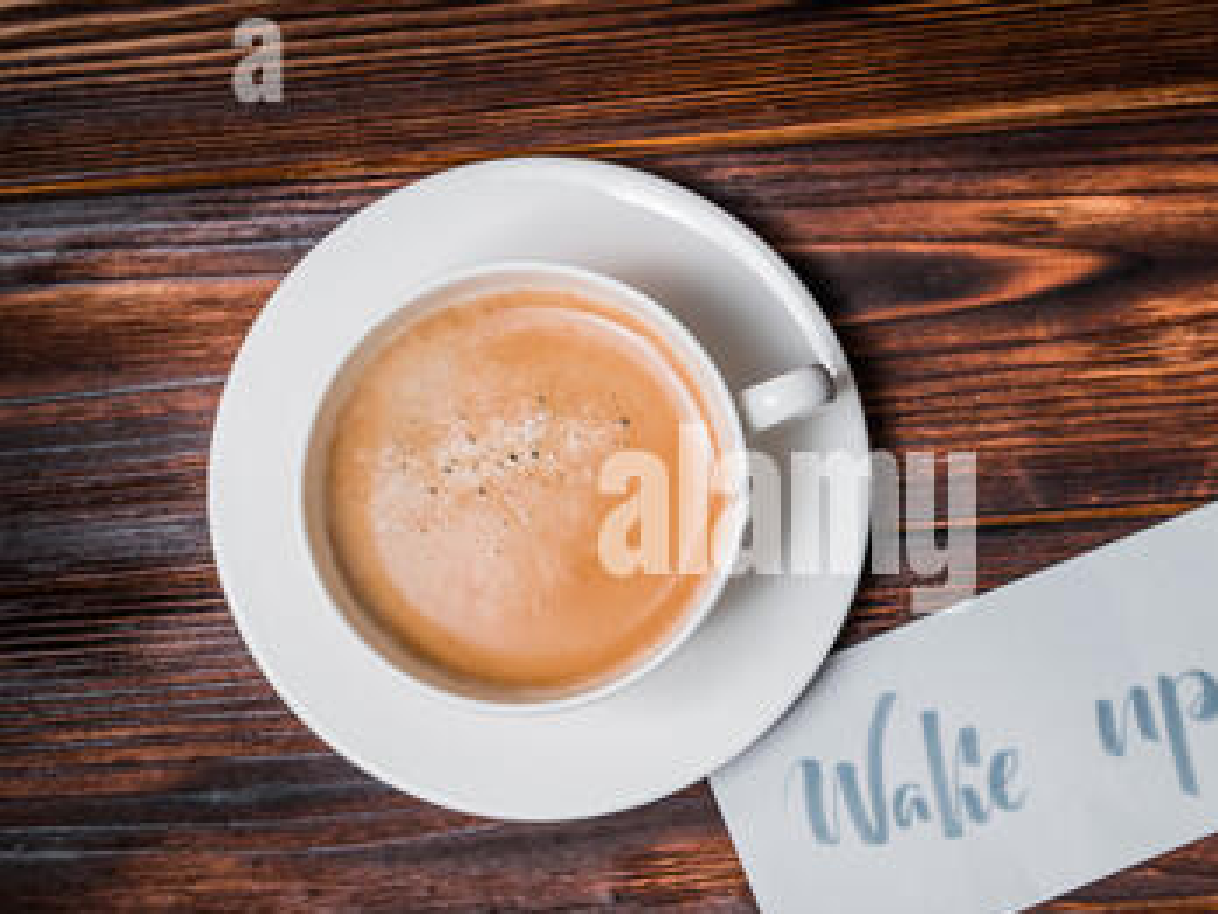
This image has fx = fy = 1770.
viewer distance to the white coffee cup near (715,407):
38cm
the white paper note near (1055,737) depth (from camera):
43cm
the white saucer near (642,712) depth:
41cm
the point at (334,138) z-depth:
43cm
camera-to-point at (705,506) distance:
40cm
